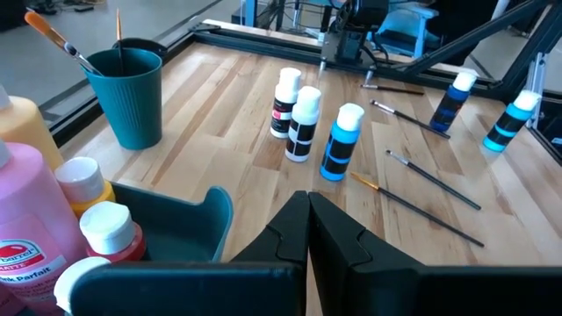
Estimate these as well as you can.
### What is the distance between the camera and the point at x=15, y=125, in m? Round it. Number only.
0.17

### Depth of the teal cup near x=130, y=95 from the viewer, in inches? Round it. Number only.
12

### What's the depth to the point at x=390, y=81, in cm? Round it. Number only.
64

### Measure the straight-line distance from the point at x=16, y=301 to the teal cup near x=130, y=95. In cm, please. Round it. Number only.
20

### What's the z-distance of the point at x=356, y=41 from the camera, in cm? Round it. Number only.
62

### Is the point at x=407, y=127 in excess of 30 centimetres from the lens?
yes

